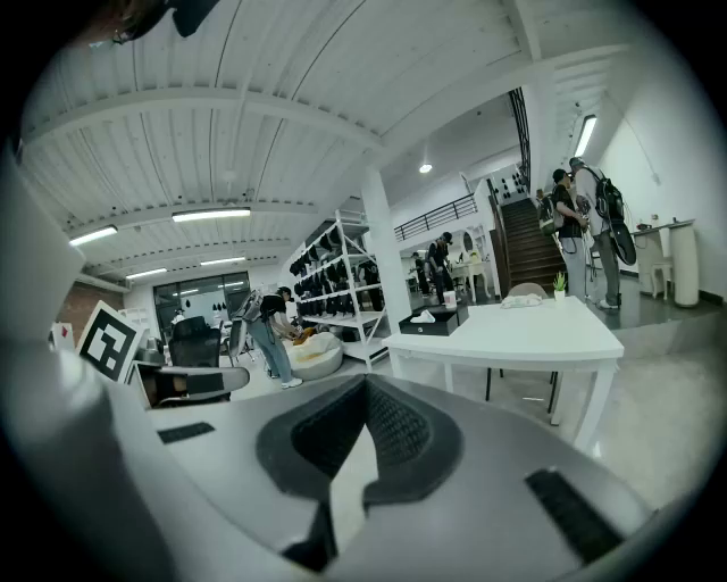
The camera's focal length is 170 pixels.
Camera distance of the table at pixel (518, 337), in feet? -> 1.4 ft
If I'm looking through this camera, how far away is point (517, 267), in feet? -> 9.7 ft
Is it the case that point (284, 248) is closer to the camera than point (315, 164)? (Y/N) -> N
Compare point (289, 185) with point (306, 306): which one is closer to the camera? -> Point (289, 185)
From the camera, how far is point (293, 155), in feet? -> 6.0 ft
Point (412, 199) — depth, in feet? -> 26.1 ft
